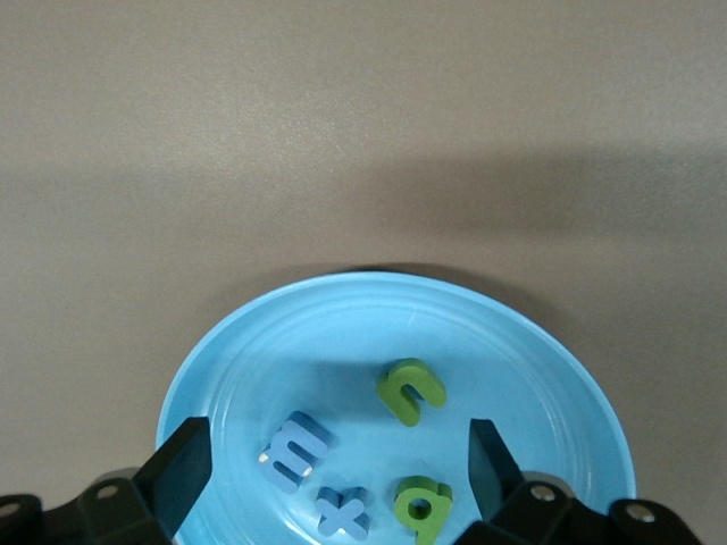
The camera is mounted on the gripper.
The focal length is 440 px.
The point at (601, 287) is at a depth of 176 millimeters.
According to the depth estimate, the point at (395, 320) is 184 millimeters from the camera.
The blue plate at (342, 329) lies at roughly 189 millimeters from the camera.
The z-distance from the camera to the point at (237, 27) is 171 millimeters.
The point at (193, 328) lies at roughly 206 millimeters from the camera.
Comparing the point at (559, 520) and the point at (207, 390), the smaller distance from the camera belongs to the point at (559, 520).
